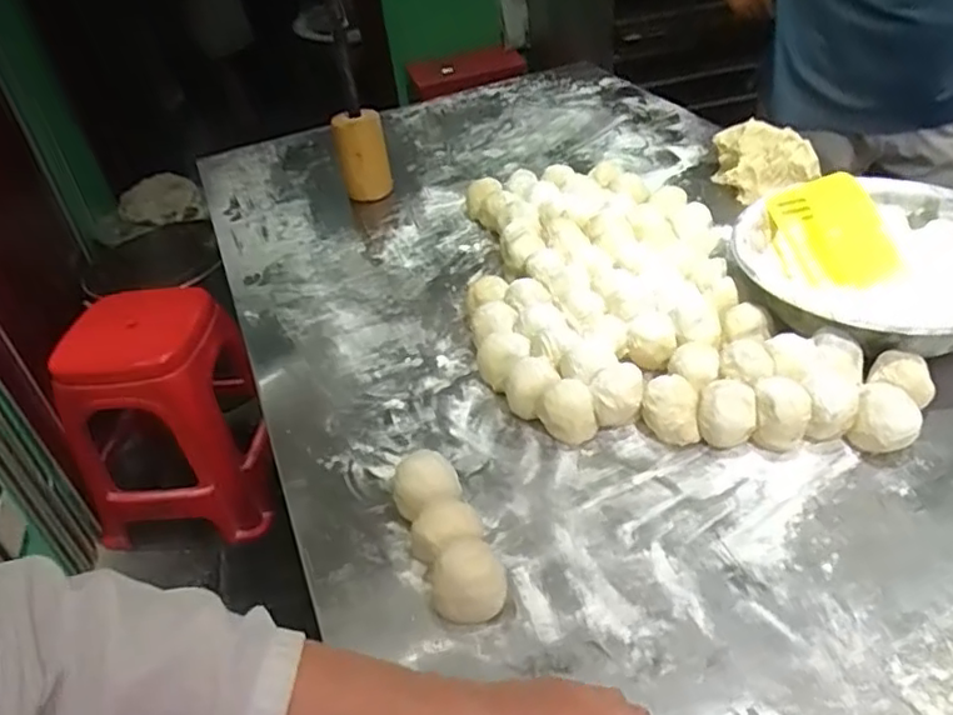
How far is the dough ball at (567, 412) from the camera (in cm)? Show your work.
Endpoints: (567, 377), (568, 445)
True span ≈ 6.0 cm
Span in pixels = √((568 - 567)² + (445 - 377)²) = 68 px
Focal length ≈ 720 px
Depth = focal length · true span / span in pixels = 720 · 6.0 / 68 = 63.5 cm
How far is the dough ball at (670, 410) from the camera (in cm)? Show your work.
Endpoints: (671, 374), (671, 445)
True span ≈ 6.2 cm
Span in pixels = 445 - 374 = 71 px
Depth = focal length · true span / span in pixels = 720 · 6.2 / 71 = 62.9 cm
